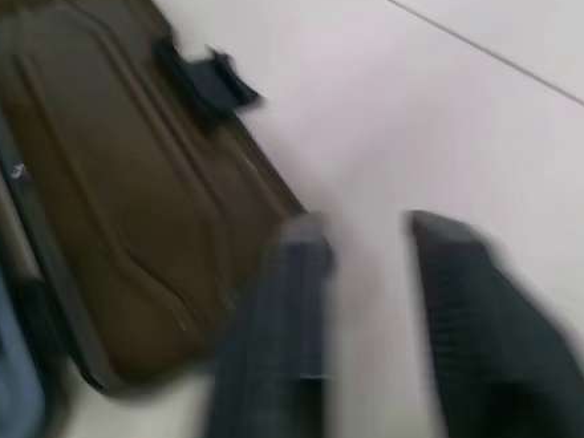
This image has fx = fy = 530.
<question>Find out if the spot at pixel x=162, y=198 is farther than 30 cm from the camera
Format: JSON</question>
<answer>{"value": false}</answer>
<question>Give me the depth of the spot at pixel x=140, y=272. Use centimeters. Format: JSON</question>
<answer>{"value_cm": 16.6}</answer>
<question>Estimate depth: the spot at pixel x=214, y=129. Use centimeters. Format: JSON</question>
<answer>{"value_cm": 20.2}</answer>
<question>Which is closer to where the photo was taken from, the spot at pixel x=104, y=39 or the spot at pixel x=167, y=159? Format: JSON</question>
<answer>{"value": "spot at pixel x=167, y=159"}</answer>
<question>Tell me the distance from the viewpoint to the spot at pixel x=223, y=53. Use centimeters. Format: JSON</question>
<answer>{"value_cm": 23.2}</answer>
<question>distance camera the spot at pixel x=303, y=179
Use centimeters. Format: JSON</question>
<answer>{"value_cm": 19.8}</answer>
